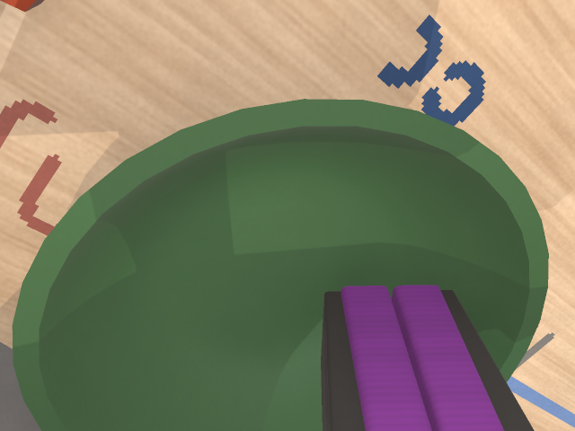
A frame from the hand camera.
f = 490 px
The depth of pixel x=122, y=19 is 65 mm.
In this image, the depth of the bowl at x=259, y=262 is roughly 84 mm.
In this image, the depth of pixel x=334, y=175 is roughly 77 mm.
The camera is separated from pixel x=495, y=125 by 84 mm.
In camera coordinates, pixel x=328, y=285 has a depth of 90 mm.
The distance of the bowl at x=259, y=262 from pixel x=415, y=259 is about 28 mm.
